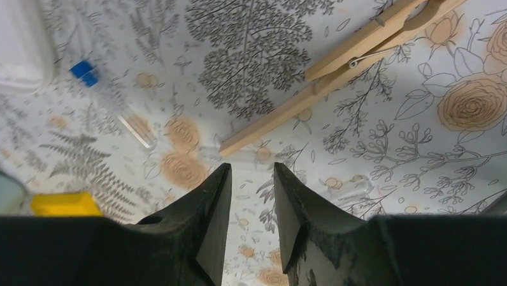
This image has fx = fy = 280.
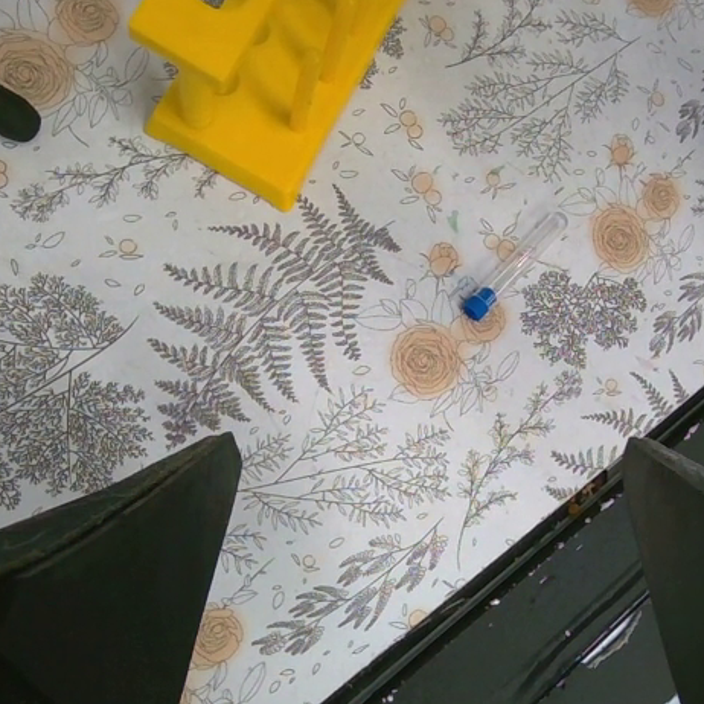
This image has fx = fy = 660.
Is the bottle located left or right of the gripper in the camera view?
right
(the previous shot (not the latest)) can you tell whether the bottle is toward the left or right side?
left
